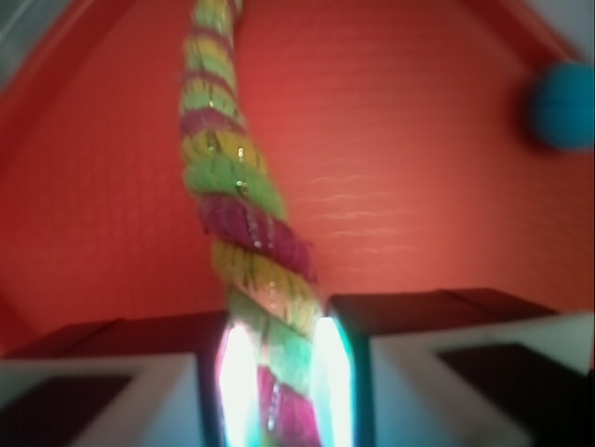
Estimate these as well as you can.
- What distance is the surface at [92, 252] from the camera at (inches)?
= 5.5
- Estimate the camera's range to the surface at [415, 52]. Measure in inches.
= 5.3
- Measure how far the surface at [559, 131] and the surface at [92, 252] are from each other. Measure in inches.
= 8.4
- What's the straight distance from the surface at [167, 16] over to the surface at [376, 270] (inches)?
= 5.9
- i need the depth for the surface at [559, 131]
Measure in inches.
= 4.6
